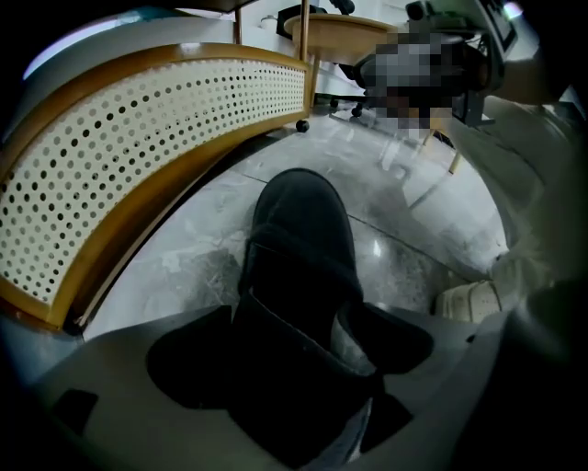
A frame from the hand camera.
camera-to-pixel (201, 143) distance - 0.138 metres
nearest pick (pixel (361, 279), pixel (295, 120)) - Pixel (361, 279)
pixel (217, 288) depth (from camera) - 0.115 metres
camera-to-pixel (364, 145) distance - 0.348 metres
